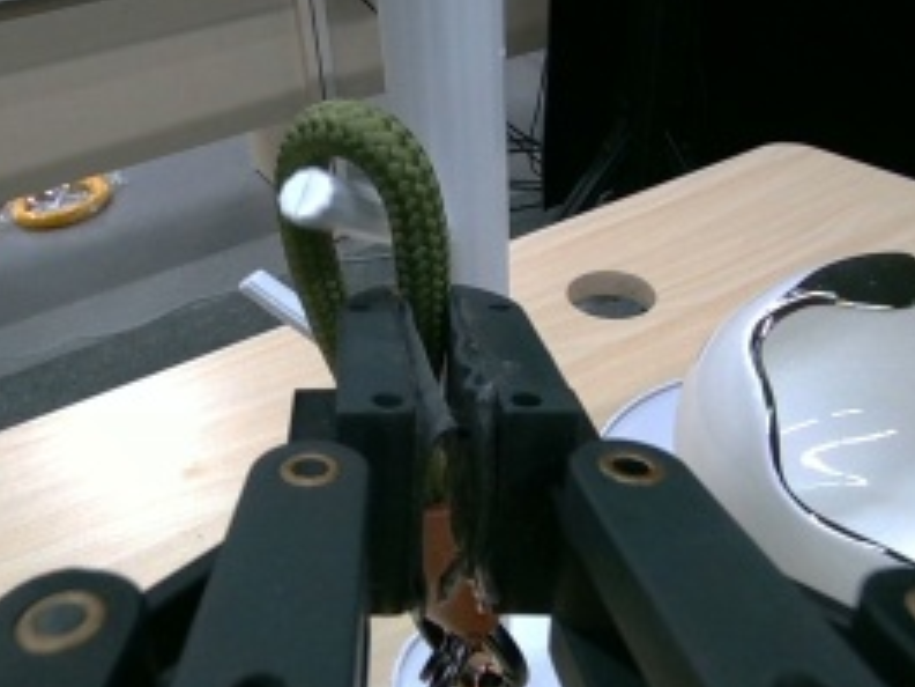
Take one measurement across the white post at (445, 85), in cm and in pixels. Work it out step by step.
Real span ≈ 1.9 cm
Endpoints: (387, 87), (501, 85)
Span in pixels = √((501 - 387)² + (87 - 85)²) = 114 px
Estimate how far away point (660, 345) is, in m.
0.40
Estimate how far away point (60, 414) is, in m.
0.40
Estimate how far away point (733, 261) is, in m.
0.45
